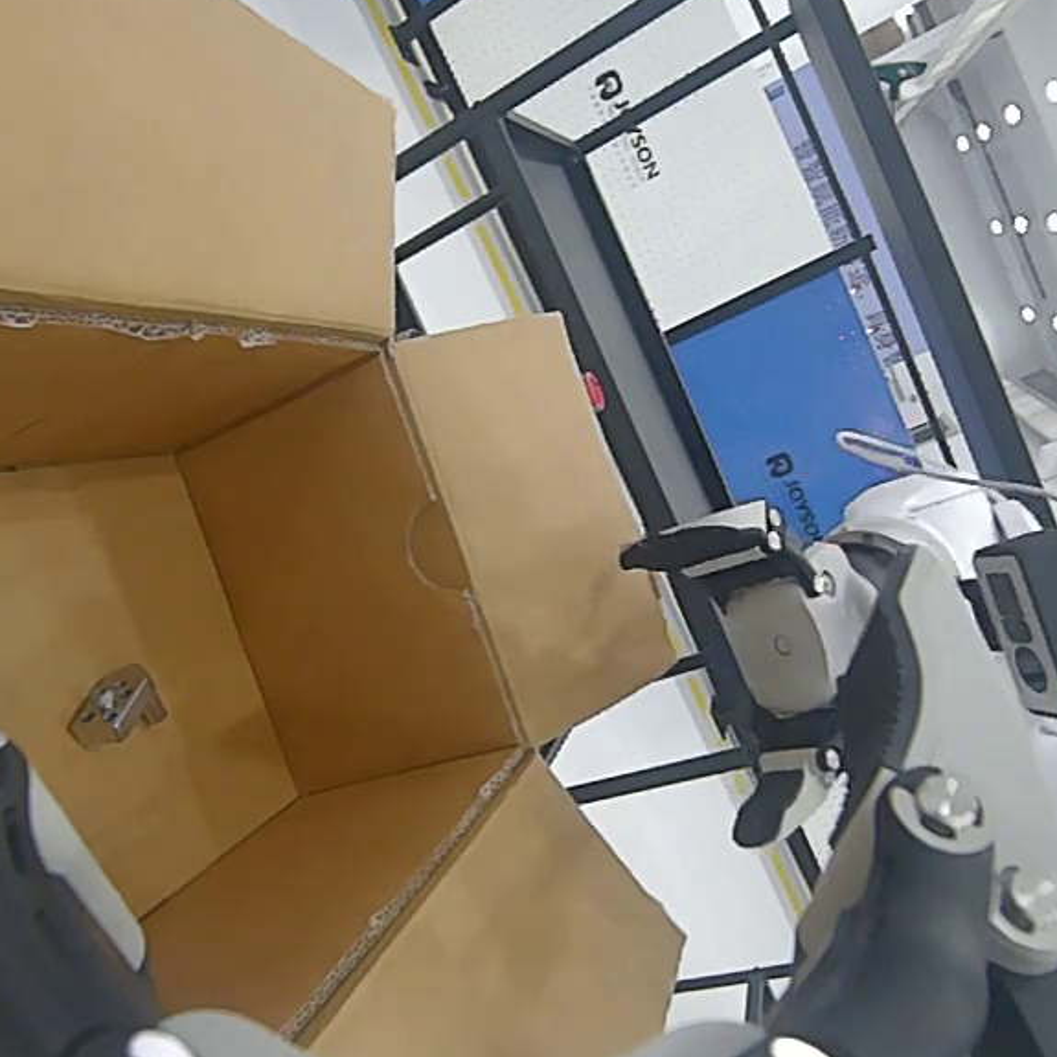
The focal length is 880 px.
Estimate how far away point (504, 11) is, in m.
2.90
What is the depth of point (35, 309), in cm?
25.2
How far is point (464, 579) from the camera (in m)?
0.47
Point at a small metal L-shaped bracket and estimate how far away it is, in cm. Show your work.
Location: (118, 706)
Edges: (68, 732), (157, 685)
Span in pixels = √((157 - 68)² + (732 - 685)²) = 101 px
Real span ≈ 4.8 cm
Depth = focal length × real span / span in pixels = 880 × 4.8 / 101 = 41.8 cm
